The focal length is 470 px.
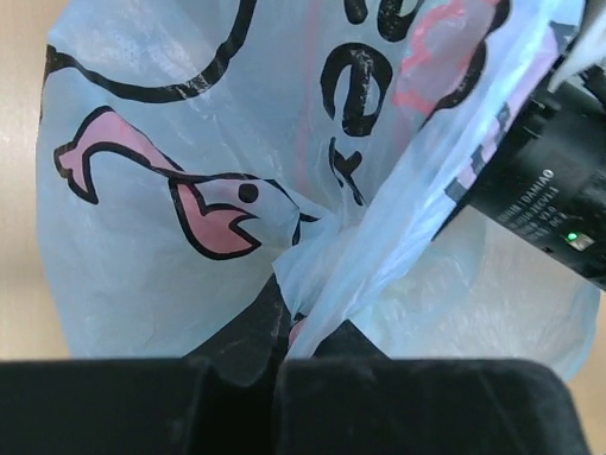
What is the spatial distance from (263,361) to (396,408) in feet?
0.15

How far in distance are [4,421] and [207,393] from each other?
1.4cm

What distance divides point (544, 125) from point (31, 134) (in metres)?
0.22

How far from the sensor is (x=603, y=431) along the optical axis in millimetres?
407

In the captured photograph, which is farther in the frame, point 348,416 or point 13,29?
point 13,29

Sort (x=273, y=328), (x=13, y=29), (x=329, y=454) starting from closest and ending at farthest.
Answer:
1. (x=329, y=454)
2. (x=273, y=328)
3. (x=13, y=29)

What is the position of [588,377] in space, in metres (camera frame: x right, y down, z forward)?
(0.247, 0.129, 0.395)

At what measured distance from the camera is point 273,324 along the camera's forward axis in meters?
0.10

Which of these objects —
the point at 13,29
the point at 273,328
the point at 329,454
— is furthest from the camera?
the point at 13,29

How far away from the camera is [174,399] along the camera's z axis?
34mm

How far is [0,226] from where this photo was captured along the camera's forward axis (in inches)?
8.67

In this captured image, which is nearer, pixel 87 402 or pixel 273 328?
pixel 87 402

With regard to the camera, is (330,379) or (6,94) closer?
(330,379)

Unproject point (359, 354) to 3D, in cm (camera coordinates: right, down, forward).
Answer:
(0.9, 2.2, 7.9)

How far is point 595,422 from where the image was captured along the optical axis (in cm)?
40.3

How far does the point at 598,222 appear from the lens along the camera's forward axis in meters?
0.15

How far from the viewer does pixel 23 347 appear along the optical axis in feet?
0.74

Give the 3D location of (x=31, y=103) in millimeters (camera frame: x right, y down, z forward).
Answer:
(-129, -59, 222)

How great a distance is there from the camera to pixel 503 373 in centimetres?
3.3

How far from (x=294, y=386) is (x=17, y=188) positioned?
23.3cm

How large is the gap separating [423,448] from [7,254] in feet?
0.80

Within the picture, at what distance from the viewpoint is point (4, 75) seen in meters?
0.22
